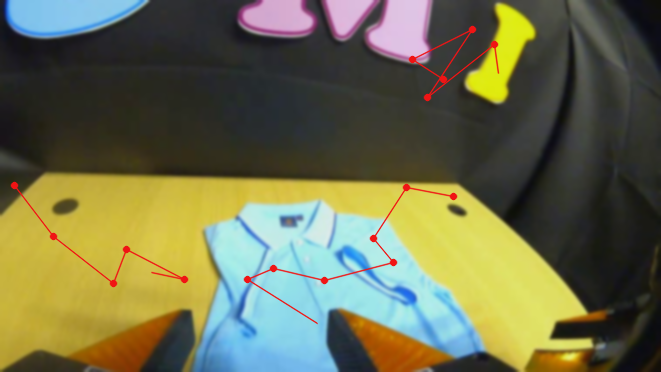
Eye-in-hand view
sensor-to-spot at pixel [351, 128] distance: 0.525 m
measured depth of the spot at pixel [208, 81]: 0.374 m
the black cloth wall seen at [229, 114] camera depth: 0.431 m
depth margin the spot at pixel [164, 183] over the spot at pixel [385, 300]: 0.128 m
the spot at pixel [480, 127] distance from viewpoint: 0.630 m
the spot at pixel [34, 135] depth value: 0.289 m
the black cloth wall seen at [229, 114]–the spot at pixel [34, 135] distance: 0.403 m
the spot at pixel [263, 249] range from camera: 0.378 m
